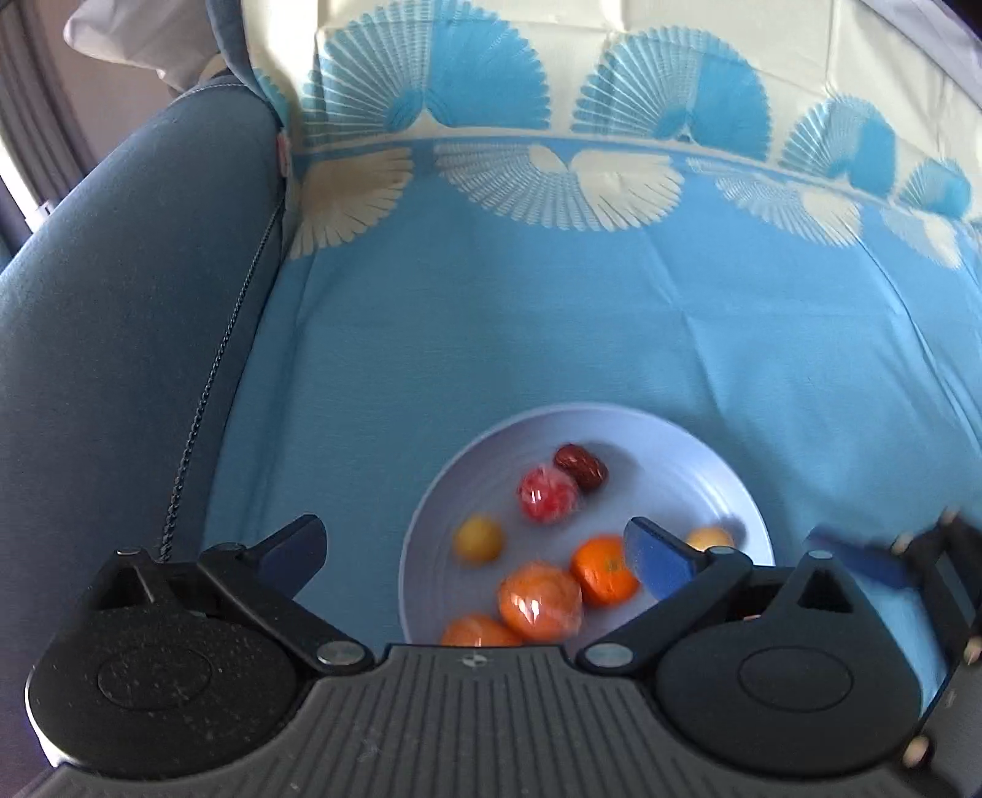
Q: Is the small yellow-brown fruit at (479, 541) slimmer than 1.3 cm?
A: No
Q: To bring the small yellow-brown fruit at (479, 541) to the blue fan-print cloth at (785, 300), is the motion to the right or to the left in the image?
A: Right
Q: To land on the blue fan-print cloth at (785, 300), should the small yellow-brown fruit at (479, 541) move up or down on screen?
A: Up
